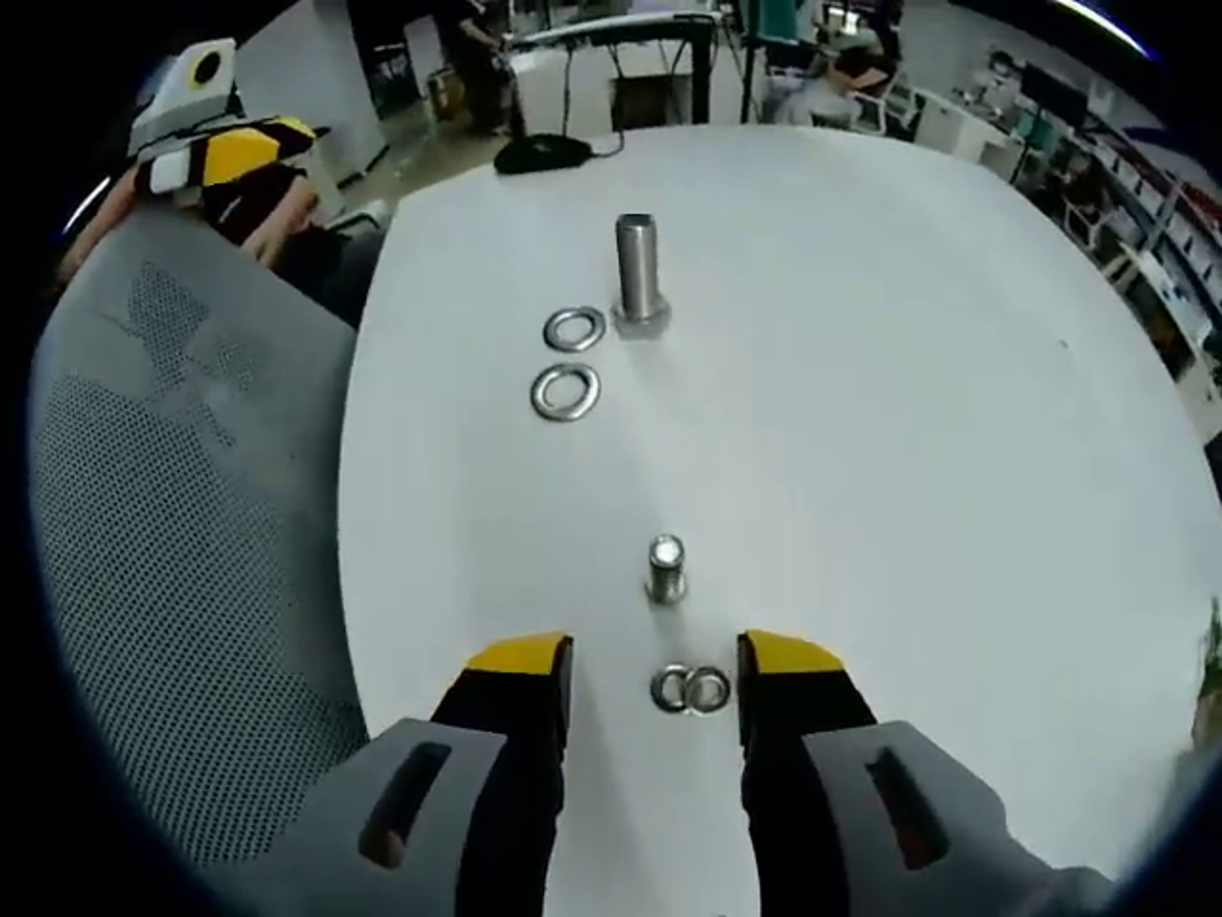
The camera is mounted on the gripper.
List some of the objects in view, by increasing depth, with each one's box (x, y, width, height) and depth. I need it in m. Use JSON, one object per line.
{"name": "silver metal bolt", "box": [645, 533, 42, 73], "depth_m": 0.124}
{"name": "silver metal washer", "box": [684, 665, 47, 49], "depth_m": 0.134}
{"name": "silver metal washer", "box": [649, 663, 42, 51], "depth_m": 0.137}
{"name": "silver metal washer", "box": [531, 363, 70, 59], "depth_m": 0.193}
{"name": "silver metal bolt", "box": [615, 214, 55, 122], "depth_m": 0.203}
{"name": "silver metal washer", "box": [542, 306, 65, 47], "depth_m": 0.222}
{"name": "black computer mouse", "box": [495, 134, 99, 40], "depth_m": 0.334}

